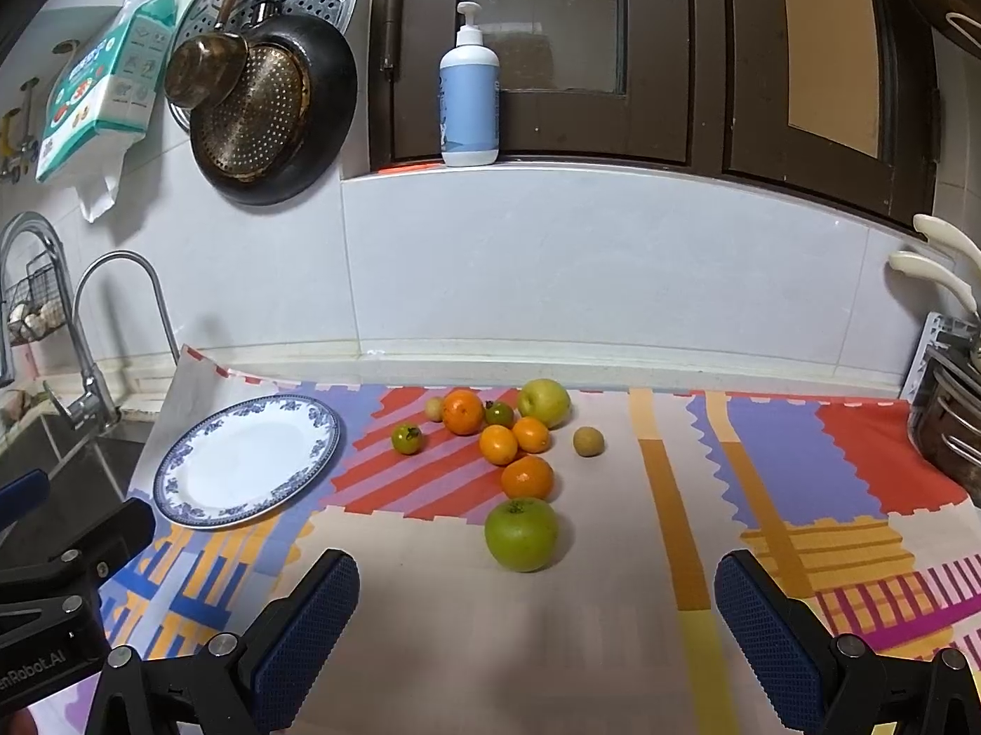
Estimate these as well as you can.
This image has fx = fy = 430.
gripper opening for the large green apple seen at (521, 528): 4.6 centimetres
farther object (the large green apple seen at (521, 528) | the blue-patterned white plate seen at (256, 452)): the blue-patterned white plate
